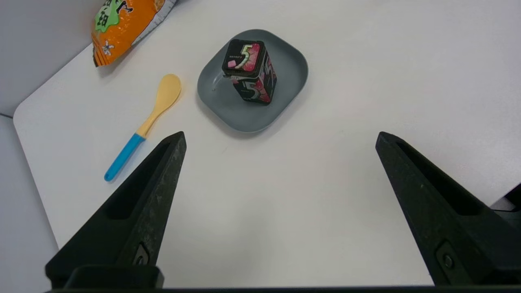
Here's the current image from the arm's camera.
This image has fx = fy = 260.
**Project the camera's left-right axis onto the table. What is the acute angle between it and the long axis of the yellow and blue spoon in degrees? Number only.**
65

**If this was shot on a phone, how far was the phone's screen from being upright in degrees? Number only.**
68

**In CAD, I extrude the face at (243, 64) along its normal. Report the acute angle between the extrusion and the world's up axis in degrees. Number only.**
1

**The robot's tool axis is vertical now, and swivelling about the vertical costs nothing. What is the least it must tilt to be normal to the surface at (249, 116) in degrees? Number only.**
1

